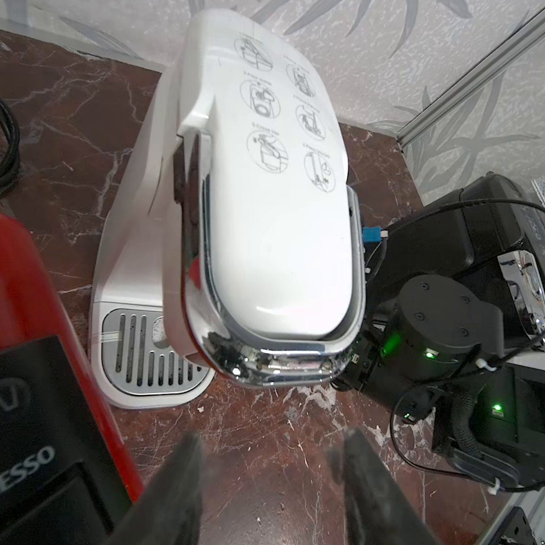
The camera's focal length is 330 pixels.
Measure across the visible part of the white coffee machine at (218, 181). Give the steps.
Real size ≈ 17.5 cm
Endpoints: (208, 10), (230, 377)
Size in the image = √((230 − 208)² + (377 − 10)²) = 368 px
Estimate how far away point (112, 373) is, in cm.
28.2
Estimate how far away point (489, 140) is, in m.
0.735
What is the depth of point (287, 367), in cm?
14.1
